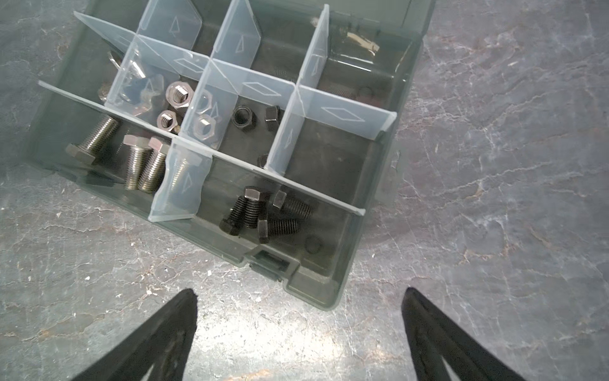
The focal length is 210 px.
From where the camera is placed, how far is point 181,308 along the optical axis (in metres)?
0.08

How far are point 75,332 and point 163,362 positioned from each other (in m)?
0.23

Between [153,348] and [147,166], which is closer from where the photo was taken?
[153,348]

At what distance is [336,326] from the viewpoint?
0.600ft

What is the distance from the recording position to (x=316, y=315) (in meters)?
0.19

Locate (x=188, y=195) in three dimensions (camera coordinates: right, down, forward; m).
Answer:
(-0.099, 0.011, 0.189)

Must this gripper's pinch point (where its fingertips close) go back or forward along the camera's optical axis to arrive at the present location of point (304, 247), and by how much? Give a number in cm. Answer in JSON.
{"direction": "forward", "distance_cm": 9.8}

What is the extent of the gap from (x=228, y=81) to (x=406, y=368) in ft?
0.90

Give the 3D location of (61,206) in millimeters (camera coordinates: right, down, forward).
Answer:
(-263, 25, 234)

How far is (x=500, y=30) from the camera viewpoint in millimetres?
198

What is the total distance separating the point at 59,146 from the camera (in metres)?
0.21

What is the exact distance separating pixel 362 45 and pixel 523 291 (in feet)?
0.75

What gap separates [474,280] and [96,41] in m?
0.41

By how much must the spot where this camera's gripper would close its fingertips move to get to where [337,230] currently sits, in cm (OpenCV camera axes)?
(3.4, -1.0, 9.7)

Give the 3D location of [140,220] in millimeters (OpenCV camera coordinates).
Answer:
(-165, 37, 220)

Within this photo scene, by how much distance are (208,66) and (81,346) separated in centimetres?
28.0

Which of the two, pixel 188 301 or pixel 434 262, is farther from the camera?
pixel 434 262

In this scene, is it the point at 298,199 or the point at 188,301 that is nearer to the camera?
the point at 188,301

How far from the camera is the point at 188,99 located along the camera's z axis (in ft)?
0.65

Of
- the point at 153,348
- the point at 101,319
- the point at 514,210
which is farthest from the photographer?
the point at 101,319

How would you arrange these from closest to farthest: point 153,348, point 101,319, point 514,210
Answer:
point 153,348, point 514,210, point 101,319

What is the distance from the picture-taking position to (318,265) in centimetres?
18.9

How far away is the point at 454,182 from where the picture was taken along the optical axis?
186 mm

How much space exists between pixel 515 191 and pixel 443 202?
0.06 metres

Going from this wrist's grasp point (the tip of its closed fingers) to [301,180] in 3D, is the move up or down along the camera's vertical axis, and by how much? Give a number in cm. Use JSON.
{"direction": "up", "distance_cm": 5.2}

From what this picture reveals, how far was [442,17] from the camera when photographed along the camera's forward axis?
0.21 m

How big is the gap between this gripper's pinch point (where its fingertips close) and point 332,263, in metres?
0.10
